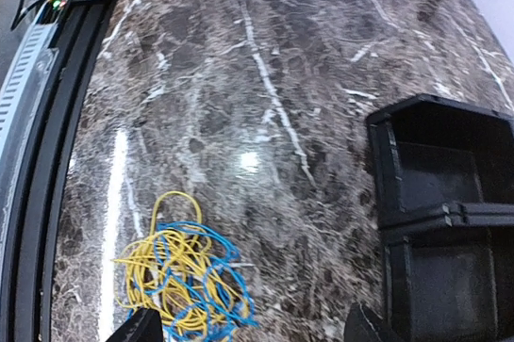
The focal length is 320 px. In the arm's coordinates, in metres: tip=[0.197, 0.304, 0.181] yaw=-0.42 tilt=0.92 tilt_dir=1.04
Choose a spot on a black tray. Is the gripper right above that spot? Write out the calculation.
Black tray: pixel (442, 151)
Where the gripper would land: (224, 316)
Error right in the image ≈ 0.254 m
Error up in the image ≈ 0.169 m
Image right, in the arm's axes = (cos(yaw), sin(yaw)) = (cos(-0.42), sin(-0.42)) = (0.913, -0.408)
Image up, in the arm's axes = (-sin(yaw), cos(yaw)) = (0.408, 0.913)
Move = error right × image right + error up × image up = 0.254 × (0.913, -0.408) + 0.169 × (0.408, 0.913) = (0.301, 0.051) m
New position = tip + move = (0.197, 0.304) + (0.301, 0.051) = (0.498, 0.355) m
Length of the move = √(0.301² + 0.051²) = 0.305 m
Lined up (within 0.02 m)? 0.305 ≥ 0.02, so no
